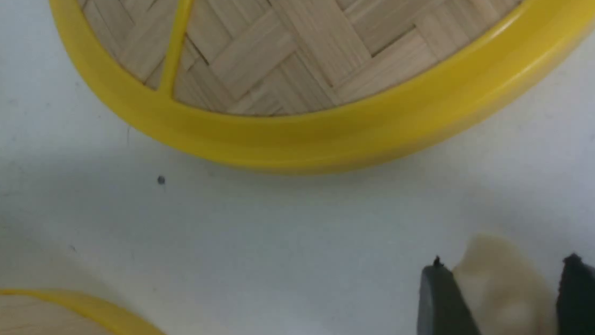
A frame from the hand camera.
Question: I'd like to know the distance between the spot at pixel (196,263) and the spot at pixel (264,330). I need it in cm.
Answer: 3.7 cm or so.

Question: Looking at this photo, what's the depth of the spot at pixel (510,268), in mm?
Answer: That's 135 mm.

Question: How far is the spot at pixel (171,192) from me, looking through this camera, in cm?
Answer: Roughly 19.1 cm.

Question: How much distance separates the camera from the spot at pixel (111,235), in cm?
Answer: I'd estimate 19.9 cm.

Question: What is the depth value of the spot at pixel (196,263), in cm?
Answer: It's about 18.2 cm away.

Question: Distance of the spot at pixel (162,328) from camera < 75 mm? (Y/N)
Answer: N

